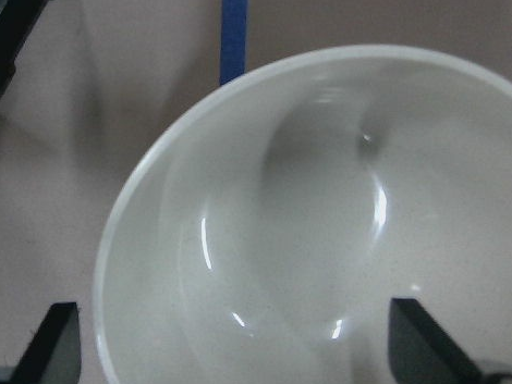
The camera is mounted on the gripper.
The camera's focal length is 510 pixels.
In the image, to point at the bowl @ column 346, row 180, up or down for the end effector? up
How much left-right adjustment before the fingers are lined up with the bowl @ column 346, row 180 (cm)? 5.2 right
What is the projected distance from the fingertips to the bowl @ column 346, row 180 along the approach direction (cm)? 5.5
